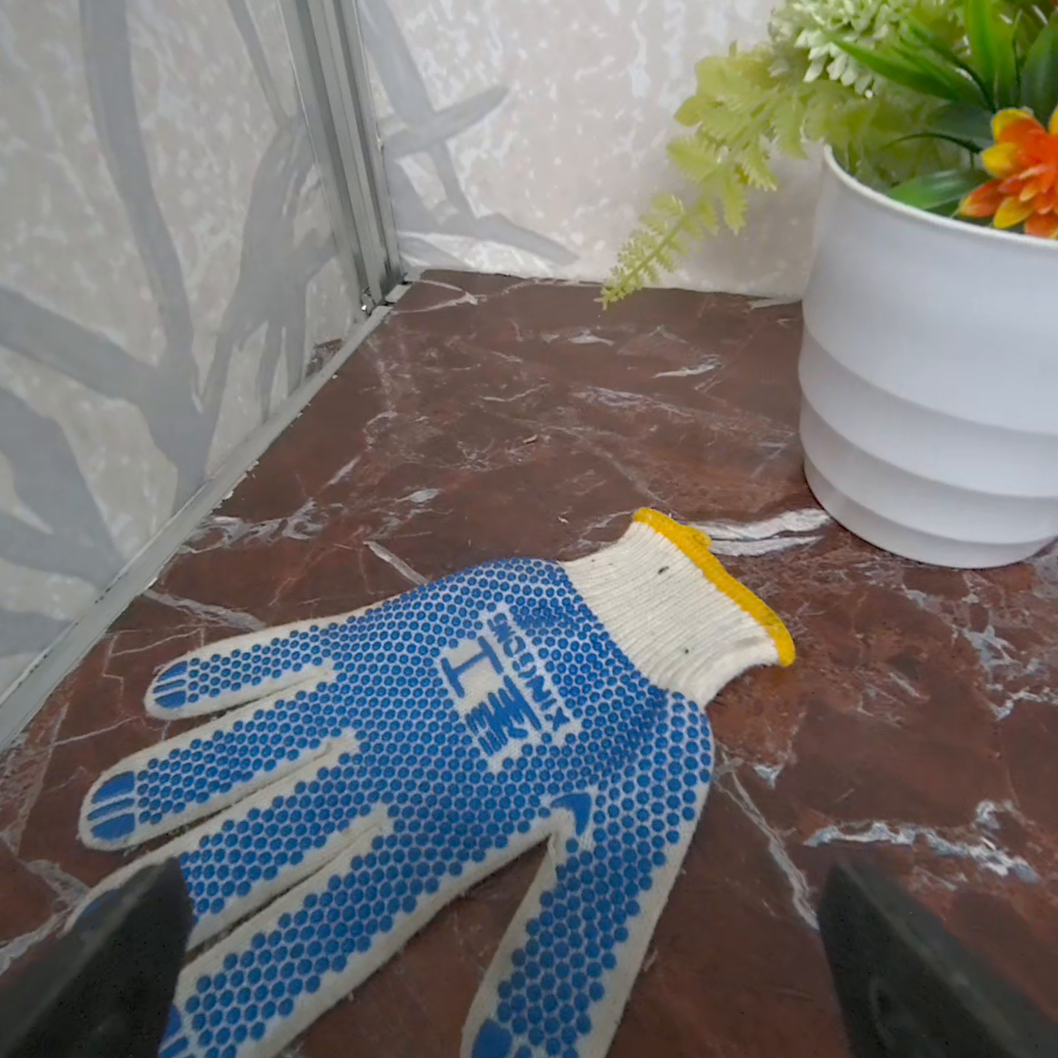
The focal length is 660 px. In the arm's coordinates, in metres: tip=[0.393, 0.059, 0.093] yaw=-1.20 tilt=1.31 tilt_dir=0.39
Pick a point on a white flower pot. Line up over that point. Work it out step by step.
White flower pot: pixel (993, 374)
Going straight down, the gripper lands at: (530, 1049)
Error right in the image ~ 0.131 m
Error up in the image ~ 0.118 m
Image right, in the arm's axes = (cos(yaw), sin(yaw)) = (cos(-1.20), sin(-1.20)) = (0.362, -0.932)
Image up, in the arm's axes = (-sin(yaw), cos(yaw)) = (0.932, 0.362)
Move = error right * image right + error up * image up = 0.131 * (0.362, -0.932) + 0.118 * (0.932, 0.362) = (0.157, -0.079) m
Goal = tip + move = (0.393, 0.059) + (0.157, -0.079) = (0.550, -0.020) m
Length of the move = sqrt(0.157**2 + (-0.079)**2) = 0.176 m
Lined up before the move (within 0.02 m)? 0.176 >= 0.02, so no
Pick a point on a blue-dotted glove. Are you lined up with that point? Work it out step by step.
Blue-dotted glove: pixel (461, 720)
Going straight down, the gripper lands at: (530, 1049)
Error right in the image ~ -0.020 m
Error up in the image ~ 0.079 m
Image right, in the arm's axes = (cos(yaw), sin(yaw)) = (cos(-1.20), sin(-1.20)) = (0.362, -0.932)
Image up, in the arm's axes = (-sin(yaw), cos(yaw)) = (0.932, 0.362)
Move = error right * image right + error up * image up = -0.020 * (0.362, -0.932) + 0.079 * (0.932, 0.362) = (0.066, 0.047) m
Goal = tip + move = (0.393, 0.059) + (0.066, 0.047) = (0.459, 0.106) m
Length of the move = sqrt(0.066**2 + 0.047**2) = 0.081 m
Lined up (within 0.02 m)? 0.081 >= 0.02, so no
